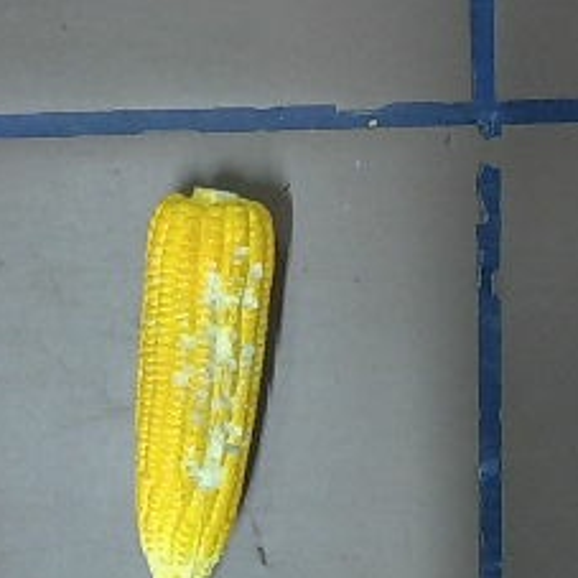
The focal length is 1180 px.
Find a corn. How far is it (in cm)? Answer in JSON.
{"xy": [207, 289], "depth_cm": 46.4}
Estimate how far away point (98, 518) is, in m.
0.529
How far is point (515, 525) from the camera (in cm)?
53.0
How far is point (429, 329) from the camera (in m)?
0.513
